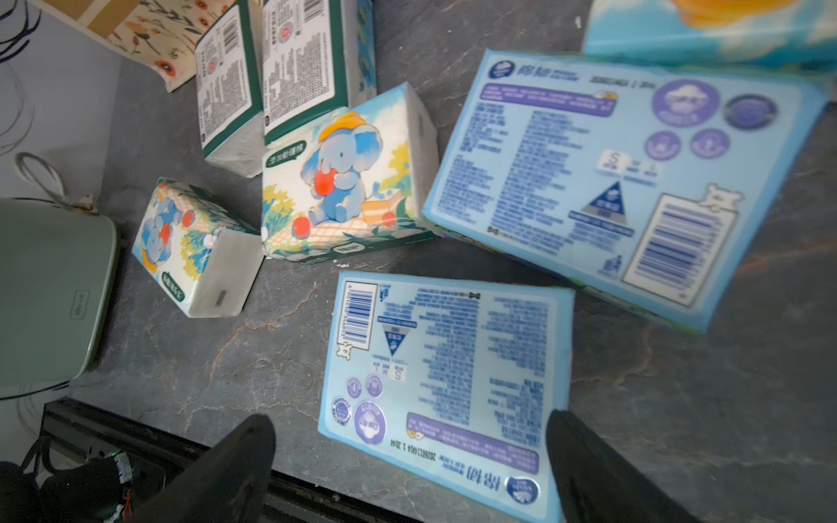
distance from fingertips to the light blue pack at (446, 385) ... 58 millimeters
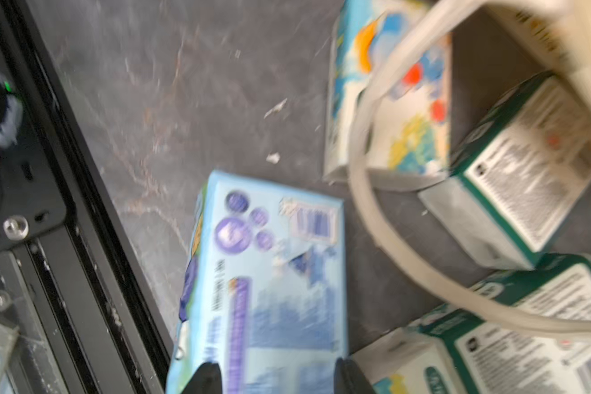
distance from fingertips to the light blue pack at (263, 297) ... 92 millimeters
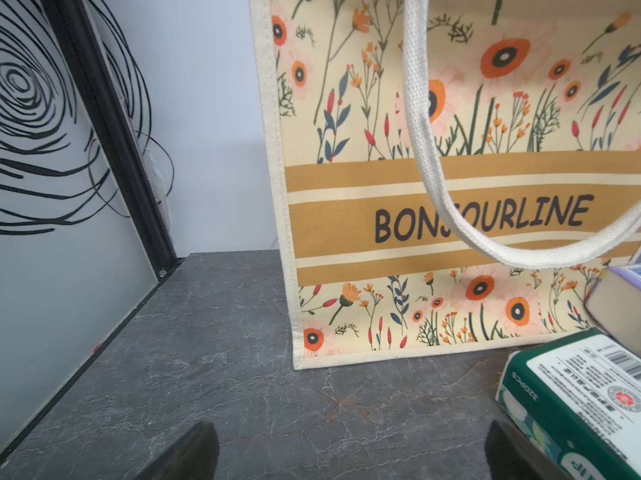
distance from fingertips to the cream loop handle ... 154 millimeters
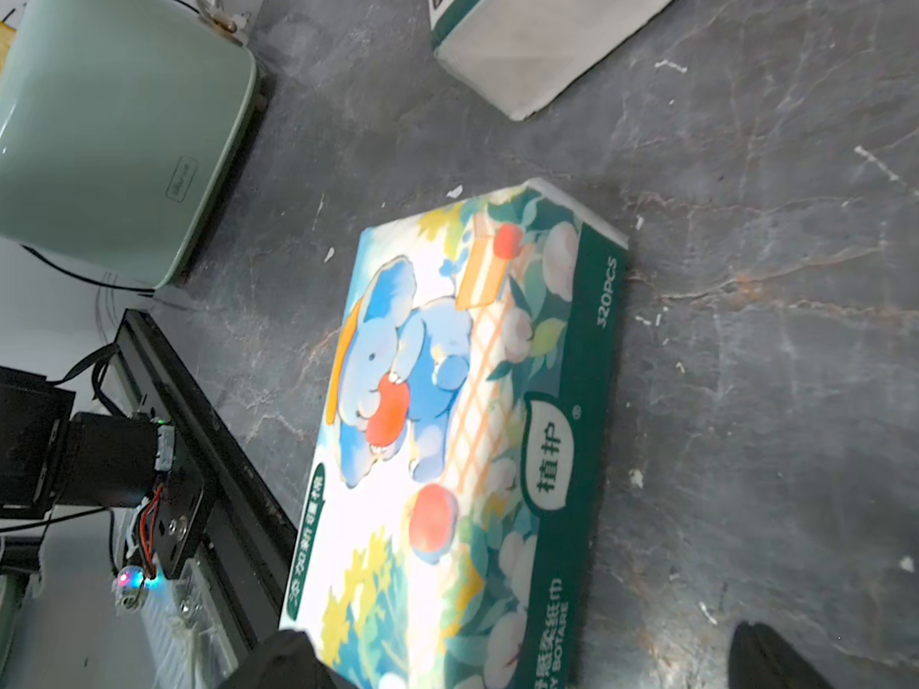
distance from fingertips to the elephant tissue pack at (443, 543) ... 48 millimeters
